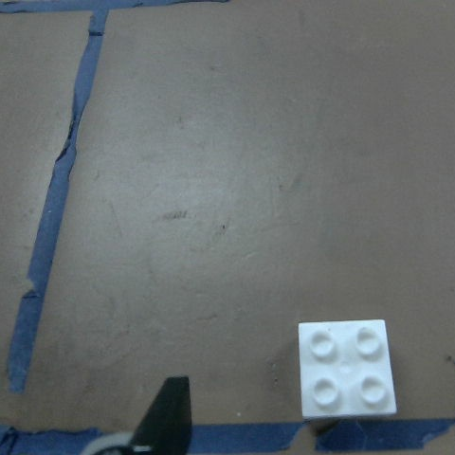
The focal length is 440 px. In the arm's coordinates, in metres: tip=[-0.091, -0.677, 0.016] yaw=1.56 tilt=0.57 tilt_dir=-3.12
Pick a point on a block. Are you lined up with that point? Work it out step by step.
Block: at (345, 359)
Going straight down, the gripper lands at: (322, 389)
Offset right in the image ≈ 0.008 m
Offset up in the image ≈ 0.008 m
Image right, in the arm's axes = (cos(yaw), sin(yaw)) = (cos(1.56), sin(1.56)) = (0.011, 1.000)
Image up, in the arm's axes = (-sin(yaw), cos(yaw)) = (-1.000, 0.011)
Move = offset right * image right + offset up * image up = 0.008 * (0.011, 1.000) + 0.008 * (-1.000, 0.011) = (-0.008, 0.008) m
Target = tip + move = (-0.091, -0.677) + (-0.008, 0.008) = (-0.099, -0.669) m
Length of the move = sqrt((-0.008)^2 + 0.008^2) = 0.011 m
Lined up (within 0.02 m)? 0.011 < 0.02, so yes
